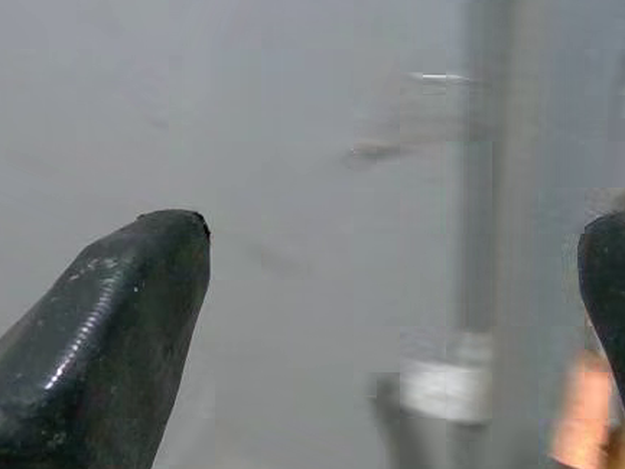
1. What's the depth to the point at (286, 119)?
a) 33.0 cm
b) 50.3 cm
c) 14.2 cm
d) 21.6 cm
d
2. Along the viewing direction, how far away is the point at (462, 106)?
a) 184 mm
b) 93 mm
a
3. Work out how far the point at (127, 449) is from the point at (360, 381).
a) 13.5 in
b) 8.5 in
b
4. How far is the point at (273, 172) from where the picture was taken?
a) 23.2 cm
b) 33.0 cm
a
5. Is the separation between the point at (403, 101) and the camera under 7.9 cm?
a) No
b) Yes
a
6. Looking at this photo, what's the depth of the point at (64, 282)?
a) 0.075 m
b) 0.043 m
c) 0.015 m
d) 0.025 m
a
